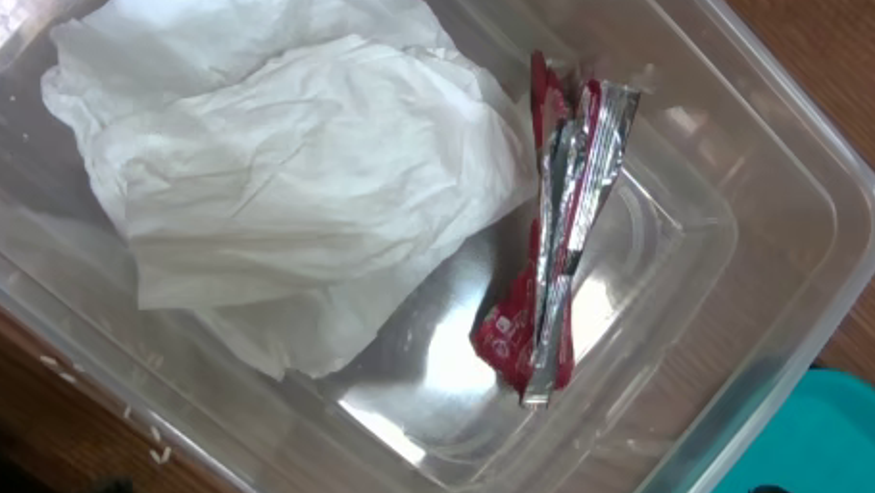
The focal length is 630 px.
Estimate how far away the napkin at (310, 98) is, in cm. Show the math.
Physical span ~ 14.3 cm
Edges: (132, 255), (421, 1)
Span in pixels = sqrt((421 - 132)**2 + (255 - 1)**2) = 385 px
Distance = focal length * physical span / span in pixels = 630 * 14.3 / 385 = 23.4 cm
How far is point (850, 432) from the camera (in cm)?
30.8
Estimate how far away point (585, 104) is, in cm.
19.4
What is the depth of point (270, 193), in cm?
22.3
